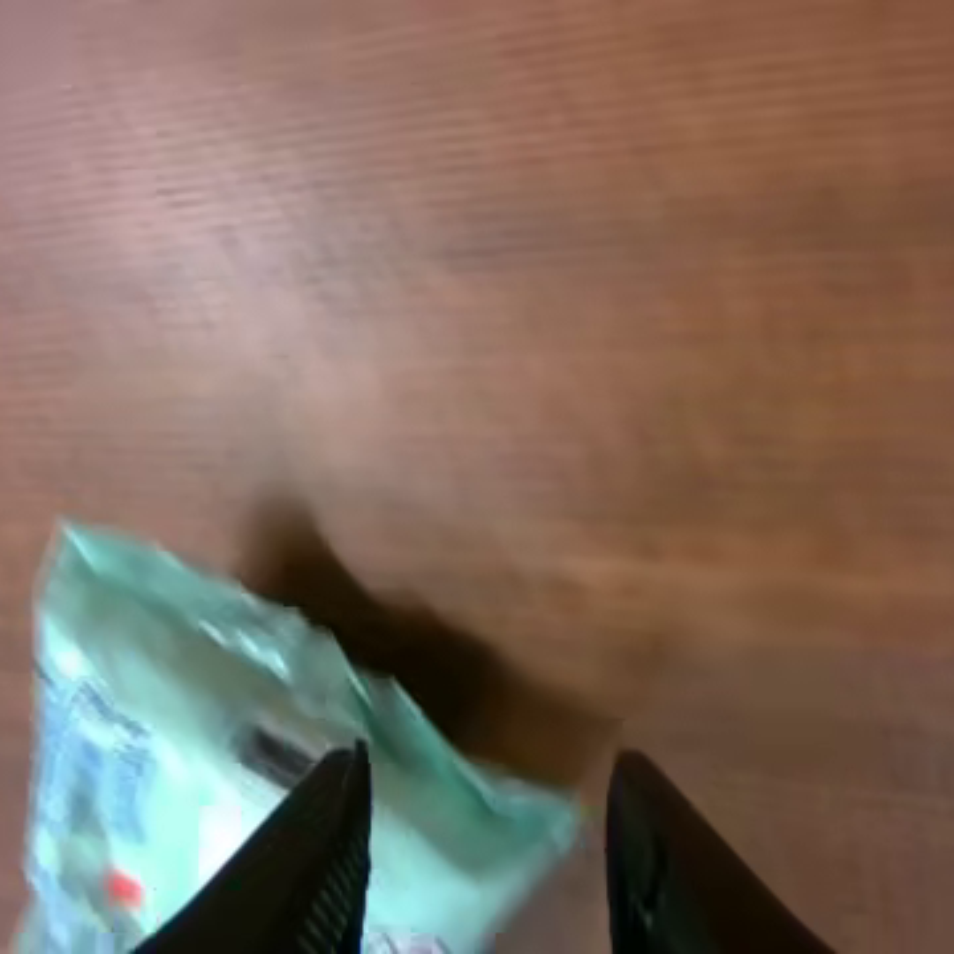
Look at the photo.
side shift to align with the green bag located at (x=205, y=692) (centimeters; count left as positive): 4
